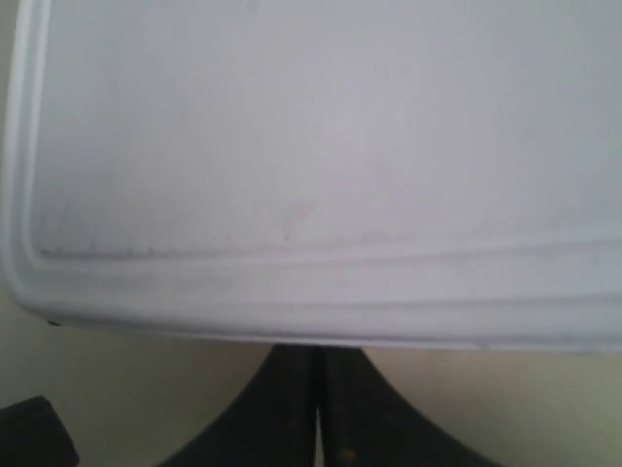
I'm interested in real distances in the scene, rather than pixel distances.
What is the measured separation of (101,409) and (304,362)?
0.175 m

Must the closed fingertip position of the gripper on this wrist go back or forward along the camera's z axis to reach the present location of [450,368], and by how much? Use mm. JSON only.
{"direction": "forward", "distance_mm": 24}

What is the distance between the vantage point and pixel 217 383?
19.2 centimetres

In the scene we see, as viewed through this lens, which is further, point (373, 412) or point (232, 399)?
point (232, 399)

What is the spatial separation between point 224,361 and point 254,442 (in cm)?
13.0

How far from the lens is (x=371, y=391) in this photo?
8.1 cm

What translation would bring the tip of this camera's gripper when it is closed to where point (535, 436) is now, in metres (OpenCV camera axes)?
(0.059, 0.026, 0.010)

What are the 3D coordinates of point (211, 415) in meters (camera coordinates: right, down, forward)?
(-0.039, 0.080, 0.192)

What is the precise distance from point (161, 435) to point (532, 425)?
147 millimetres

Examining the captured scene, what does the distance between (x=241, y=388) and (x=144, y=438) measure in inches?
2.27

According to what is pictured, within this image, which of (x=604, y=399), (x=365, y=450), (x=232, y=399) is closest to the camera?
(x=365, y=450)

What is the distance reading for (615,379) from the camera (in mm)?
122

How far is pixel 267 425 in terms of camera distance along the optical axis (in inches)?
2.79

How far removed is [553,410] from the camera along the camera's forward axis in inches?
5.06

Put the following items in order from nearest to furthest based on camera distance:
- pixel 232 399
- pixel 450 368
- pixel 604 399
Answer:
pixel 604 399
pixel 450 368
pixel 232 399

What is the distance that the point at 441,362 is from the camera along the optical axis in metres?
0.145

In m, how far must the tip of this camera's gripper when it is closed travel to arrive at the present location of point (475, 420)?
0.056

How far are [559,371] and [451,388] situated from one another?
0.098 feet

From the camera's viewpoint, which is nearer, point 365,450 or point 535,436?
point 365,450

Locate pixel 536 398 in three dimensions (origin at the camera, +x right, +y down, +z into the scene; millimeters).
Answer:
(61, 50, 131)

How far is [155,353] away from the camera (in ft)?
0.698

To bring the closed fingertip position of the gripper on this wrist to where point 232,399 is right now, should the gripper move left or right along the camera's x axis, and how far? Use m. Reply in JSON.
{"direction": "left", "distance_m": 0.032}

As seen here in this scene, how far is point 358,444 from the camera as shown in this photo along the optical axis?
65 mm

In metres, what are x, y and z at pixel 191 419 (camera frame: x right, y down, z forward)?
(-0.048, 0.084, 0.197)

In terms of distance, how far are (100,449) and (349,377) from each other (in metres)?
0.186

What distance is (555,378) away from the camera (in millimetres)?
129
